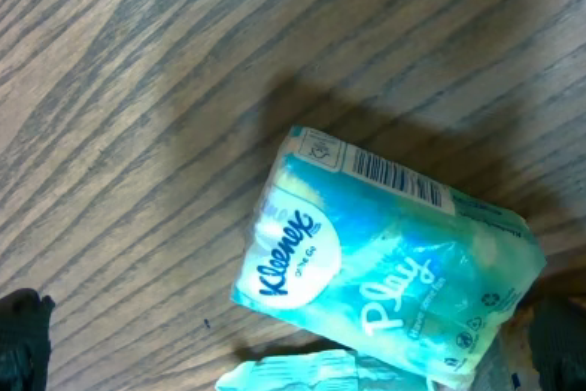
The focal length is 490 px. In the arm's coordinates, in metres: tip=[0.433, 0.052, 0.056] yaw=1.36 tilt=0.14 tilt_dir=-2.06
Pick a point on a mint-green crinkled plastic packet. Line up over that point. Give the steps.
Mint-green crinkled plastic packet: pixel (389, 263)
Going straight down, the gripper lands at: (318, 223)
Error right in the image ≈ 0.019 m
Error up in the image ≈ -0.010 m
Image right, in the arm's axes = (cos(yaw), sin(yaw)) = (cos(1.36), sin(1.36)) = (0.209, 0.978)
Image up, in the arm's axes = (-sin(yaw), cos(yaw)) = (-0.978, 0.209)
Move = error right · image right + error up · image up = 0.019 · (0.209, 0.978) + (-0.010) · (-0.978, 0.209) = (0.014, 0.016) m
Target = tip + move = (0.433, 0.052) + (0.014, 0.016) = (0.447, 0.068) m
Distance to move = √(0.014² + 0.016²) = 0.021 m
Lined up before moving (within 0.02 m)? 0.021 ≥ 0.02, so no
